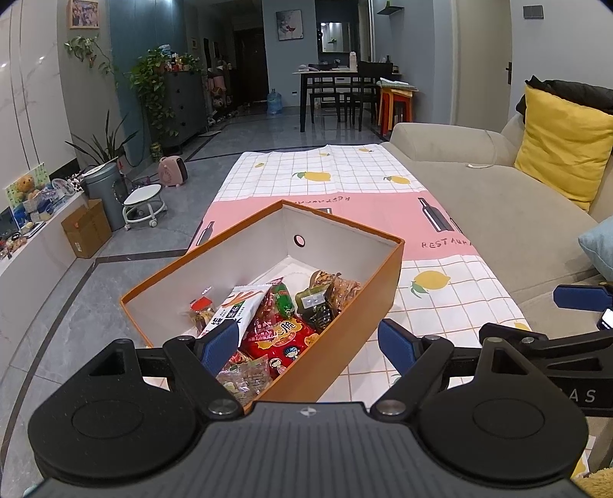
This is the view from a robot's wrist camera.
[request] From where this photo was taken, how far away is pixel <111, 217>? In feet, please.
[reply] I'd say 4.7 ft.
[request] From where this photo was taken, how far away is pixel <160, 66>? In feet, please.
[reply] I'd say 7.1 ft.
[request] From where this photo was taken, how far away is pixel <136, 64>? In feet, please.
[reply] I'd say 6.7 ft.
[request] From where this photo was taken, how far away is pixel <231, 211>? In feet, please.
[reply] I'd say 2.3 ft.
